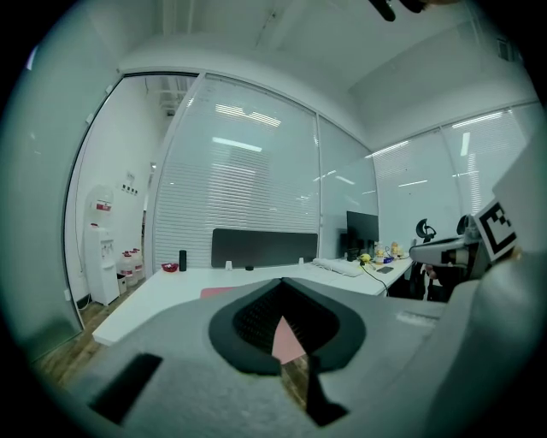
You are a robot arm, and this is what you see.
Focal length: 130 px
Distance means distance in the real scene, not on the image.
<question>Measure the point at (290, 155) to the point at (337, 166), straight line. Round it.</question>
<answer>23 in.</answer>
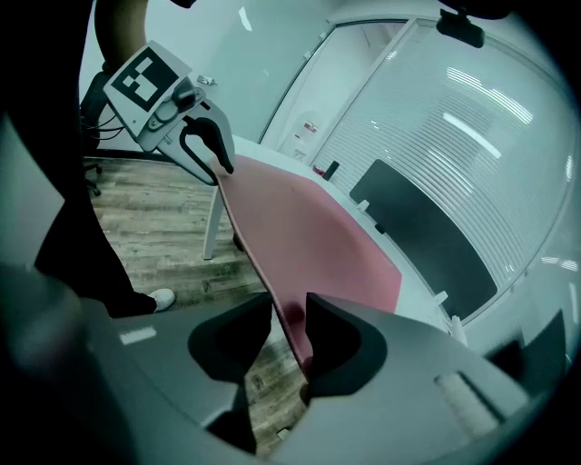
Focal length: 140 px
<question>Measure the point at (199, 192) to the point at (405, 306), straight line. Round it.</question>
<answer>64 in.</answer>
